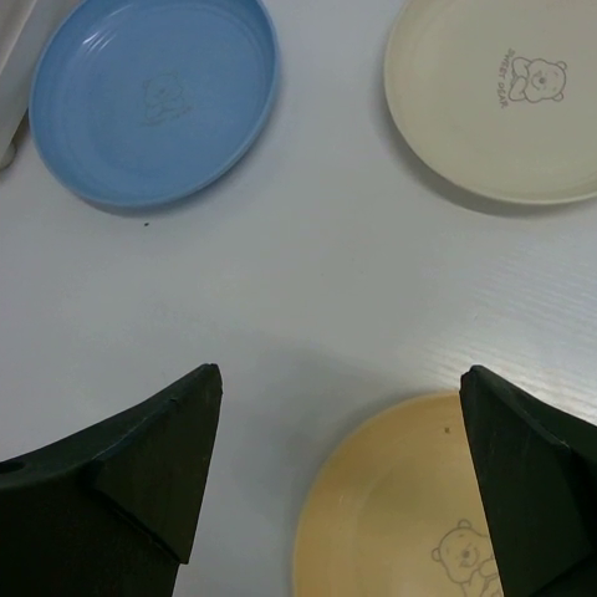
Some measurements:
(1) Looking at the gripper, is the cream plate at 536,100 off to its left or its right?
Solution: Right
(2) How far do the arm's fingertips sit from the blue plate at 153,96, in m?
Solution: 0.331 m
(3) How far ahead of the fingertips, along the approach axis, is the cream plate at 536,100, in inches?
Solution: 9.2 in
